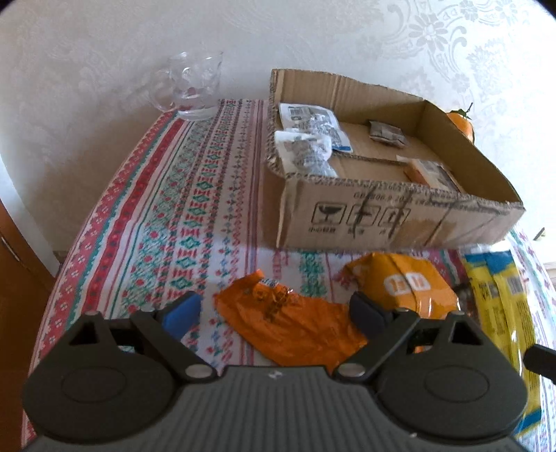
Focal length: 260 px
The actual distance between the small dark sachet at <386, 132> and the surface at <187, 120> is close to 11 in.
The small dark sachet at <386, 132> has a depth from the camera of 12 in.
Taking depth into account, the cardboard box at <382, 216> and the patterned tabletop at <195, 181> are 7 in apart.
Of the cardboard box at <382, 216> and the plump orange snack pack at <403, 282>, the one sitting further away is the cardboard box.
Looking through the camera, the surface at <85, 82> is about 12 in away.
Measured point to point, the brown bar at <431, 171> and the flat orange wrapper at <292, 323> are 9 in apart.
